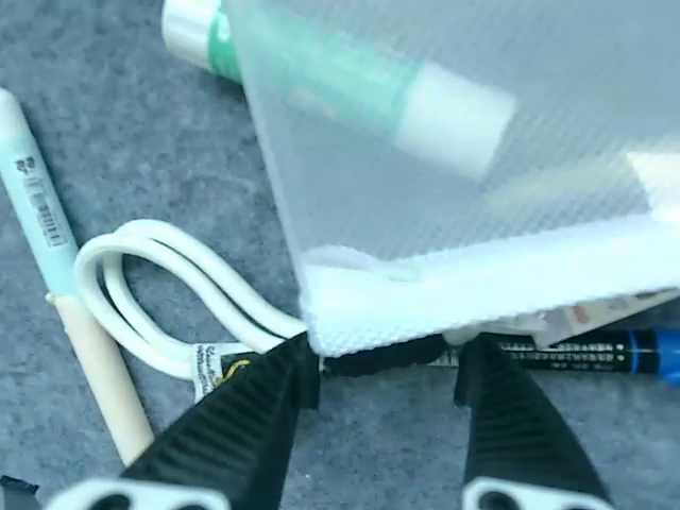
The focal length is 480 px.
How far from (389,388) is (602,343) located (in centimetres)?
5.9

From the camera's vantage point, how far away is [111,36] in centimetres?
13.3

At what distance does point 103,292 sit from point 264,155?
72 mm

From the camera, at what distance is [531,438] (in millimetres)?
89

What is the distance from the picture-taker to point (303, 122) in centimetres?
12.5

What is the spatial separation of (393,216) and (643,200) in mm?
58

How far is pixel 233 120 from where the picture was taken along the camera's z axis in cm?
13.1

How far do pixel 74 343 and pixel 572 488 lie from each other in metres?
0.15

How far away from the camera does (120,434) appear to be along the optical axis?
16.2cm

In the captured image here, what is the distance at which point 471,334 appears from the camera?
0.427 feet

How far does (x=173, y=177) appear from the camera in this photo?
0.14 metres

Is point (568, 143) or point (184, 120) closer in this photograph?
point (568, 143)

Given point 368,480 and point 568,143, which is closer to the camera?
point 568,143

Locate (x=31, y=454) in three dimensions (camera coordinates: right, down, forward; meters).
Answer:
(-0.130, 0.080, 0.193)

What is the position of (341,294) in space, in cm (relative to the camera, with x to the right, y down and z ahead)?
(-0.2, 0.8, 10.3)

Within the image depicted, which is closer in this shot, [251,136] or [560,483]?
[560,483]

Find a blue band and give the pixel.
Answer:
(634, 352)

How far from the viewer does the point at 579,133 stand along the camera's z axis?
4.39 inches
